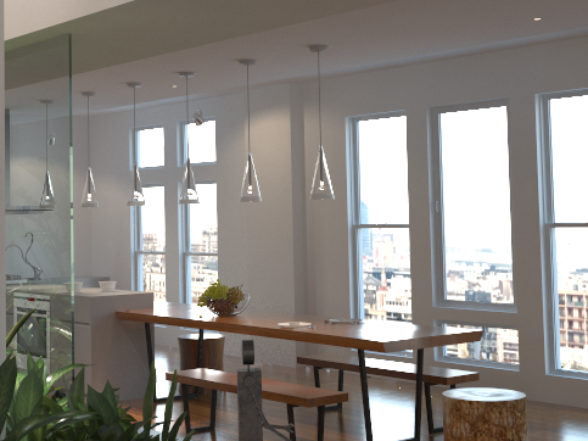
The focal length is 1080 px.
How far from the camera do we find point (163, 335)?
40.0 ft

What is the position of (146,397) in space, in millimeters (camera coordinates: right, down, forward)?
(-564, 675, 4142)

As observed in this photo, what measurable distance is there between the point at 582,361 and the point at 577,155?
5.00 feet

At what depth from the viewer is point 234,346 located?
11244 millimetres

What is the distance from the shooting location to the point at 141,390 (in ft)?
28.5

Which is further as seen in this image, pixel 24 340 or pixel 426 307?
pixel 426 307

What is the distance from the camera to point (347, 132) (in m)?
9.99

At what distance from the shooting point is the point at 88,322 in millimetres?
8412

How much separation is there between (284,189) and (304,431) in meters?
3.54

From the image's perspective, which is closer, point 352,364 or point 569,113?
point 352,364

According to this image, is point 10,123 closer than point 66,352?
No

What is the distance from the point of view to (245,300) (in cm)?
798

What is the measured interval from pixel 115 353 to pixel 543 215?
11.4 ft

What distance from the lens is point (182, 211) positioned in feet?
39.3

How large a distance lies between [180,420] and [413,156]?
222 inches

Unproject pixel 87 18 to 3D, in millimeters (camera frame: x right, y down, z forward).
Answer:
(-858, -836, 4391)

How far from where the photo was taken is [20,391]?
390cm

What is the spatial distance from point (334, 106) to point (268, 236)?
4.83 ft

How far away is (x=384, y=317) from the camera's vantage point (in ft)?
32.1

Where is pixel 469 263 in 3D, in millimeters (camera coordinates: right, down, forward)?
(1424, 346, 9046)

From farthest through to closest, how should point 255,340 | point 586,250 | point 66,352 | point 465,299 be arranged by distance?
point 255,340
point 465,299
point 586,250
point 66,352

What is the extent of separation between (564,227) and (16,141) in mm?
4709

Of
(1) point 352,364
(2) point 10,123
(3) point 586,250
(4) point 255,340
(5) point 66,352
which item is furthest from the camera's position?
(4) point 255,340
